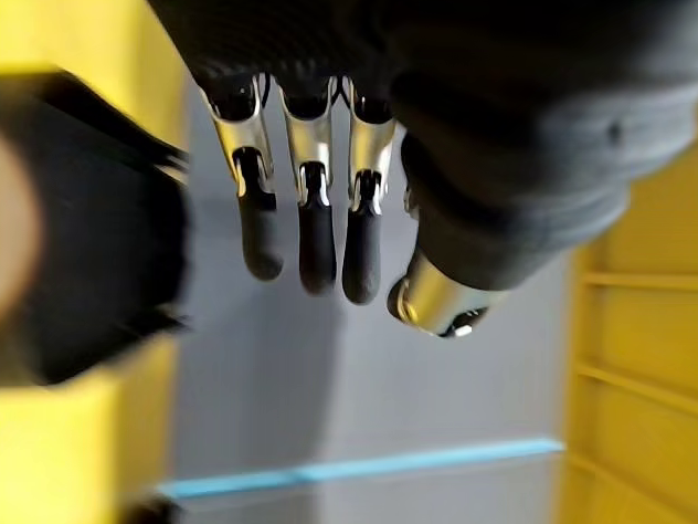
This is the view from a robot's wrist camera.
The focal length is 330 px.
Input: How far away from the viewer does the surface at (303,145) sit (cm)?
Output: 12.8 centimetres
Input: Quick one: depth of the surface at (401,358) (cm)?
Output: 81.3 centimetres
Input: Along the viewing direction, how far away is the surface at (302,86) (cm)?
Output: 10.6 centimetres
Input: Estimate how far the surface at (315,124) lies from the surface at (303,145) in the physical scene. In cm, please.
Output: 1.0 centimetres
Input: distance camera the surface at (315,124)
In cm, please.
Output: 12.2 centimetres
